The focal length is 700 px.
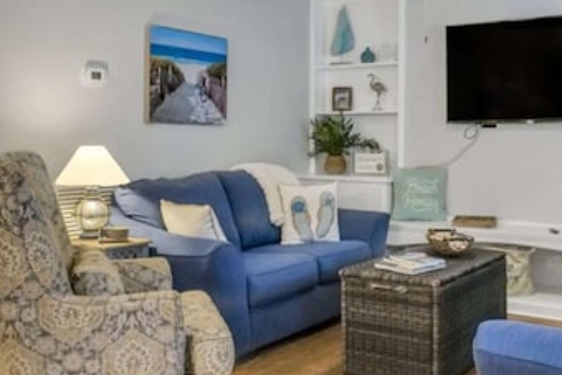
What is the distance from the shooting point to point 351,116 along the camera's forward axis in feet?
18.9

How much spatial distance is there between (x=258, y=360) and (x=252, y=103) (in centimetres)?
223

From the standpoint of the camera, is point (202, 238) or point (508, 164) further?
point (508, 164)

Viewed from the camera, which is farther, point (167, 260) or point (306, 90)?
point (306, 90)

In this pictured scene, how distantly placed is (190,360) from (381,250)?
2323mm

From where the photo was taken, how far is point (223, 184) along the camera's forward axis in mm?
4438

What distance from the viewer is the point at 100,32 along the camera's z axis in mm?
4140

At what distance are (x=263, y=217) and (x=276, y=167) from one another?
0.62 m

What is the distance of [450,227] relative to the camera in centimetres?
485

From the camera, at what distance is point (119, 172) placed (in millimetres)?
3687

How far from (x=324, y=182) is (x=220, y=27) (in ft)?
4.81

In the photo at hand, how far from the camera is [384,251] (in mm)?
4677

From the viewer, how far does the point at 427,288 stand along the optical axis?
3.14m

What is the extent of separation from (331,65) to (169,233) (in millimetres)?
2642

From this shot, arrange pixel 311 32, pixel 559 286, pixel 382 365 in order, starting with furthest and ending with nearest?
pixel 311 32, pixel 559 286, pixel 382 365

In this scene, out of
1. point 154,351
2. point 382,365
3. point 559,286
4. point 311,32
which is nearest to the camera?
point 154,351

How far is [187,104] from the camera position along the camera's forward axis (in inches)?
186

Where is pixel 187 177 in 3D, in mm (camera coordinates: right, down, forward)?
(-574, -65, 4357)

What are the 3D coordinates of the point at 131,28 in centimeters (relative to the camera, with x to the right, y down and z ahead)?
(-92, -98, 432)

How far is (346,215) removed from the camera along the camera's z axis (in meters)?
4.69

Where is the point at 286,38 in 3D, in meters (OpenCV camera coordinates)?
(0.05, -1.21, 5.59)

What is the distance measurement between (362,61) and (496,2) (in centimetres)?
117

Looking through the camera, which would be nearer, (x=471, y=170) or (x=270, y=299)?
(x=270, y=299)
